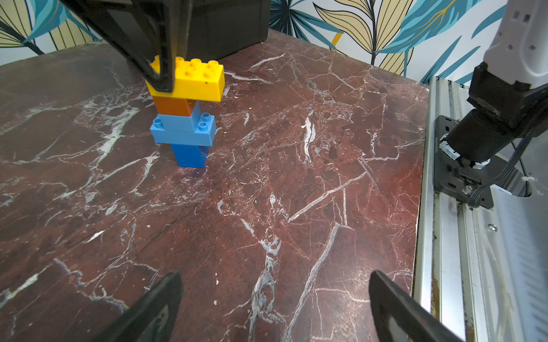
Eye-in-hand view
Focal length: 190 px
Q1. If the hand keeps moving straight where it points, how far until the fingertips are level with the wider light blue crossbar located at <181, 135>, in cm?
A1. ~14.5 centimeters

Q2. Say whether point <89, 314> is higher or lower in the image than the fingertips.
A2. lower

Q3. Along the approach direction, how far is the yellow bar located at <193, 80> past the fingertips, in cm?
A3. ~12.0 centimeters

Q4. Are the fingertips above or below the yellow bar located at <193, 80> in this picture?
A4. below

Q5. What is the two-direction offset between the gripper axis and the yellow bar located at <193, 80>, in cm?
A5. 7.0 centimeters to the left, 7.7 centimeters up

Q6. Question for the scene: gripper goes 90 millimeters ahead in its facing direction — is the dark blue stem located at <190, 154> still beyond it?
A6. yes

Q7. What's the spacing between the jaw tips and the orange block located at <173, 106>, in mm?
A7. ~174 millimeters

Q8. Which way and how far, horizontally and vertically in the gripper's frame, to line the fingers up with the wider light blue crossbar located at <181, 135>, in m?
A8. 0.102 meters to the left, 0.023 meters up

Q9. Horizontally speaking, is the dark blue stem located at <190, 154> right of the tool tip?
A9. no

